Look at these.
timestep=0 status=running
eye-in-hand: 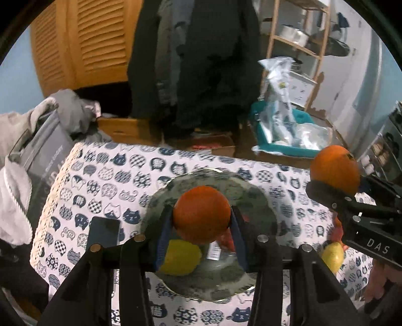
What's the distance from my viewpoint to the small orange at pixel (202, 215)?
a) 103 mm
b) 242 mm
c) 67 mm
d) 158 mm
a)
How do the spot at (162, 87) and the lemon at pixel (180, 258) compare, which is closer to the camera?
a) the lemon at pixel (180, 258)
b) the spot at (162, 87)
a)
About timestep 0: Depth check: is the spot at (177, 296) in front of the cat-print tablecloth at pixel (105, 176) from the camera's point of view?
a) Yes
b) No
a)
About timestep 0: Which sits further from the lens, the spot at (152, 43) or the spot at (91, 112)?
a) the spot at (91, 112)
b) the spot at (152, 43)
a)
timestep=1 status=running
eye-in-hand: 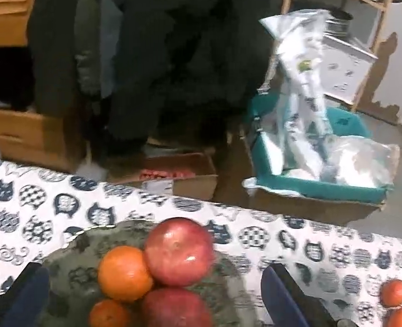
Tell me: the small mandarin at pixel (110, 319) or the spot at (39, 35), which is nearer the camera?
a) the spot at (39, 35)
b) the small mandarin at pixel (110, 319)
b)
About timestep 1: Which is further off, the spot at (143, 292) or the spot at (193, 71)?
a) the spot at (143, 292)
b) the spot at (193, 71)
b)
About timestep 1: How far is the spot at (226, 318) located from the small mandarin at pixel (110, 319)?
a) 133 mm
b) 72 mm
a)
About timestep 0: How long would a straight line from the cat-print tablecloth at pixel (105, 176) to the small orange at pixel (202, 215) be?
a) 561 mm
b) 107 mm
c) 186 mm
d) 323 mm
d)
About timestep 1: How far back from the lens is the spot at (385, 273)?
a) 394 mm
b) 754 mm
a)
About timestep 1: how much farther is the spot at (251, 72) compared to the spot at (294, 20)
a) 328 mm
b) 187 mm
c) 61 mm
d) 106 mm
d)
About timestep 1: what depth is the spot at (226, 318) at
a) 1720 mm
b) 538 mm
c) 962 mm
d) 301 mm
d)
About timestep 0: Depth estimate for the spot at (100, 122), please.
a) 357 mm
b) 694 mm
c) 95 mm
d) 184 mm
b)
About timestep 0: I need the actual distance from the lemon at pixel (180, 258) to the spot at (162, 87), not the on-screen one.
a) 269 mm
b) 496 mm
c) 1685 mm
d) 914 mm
b)
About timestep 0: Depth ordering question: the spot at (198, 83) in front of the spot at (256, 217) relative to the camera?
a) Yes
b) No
b)
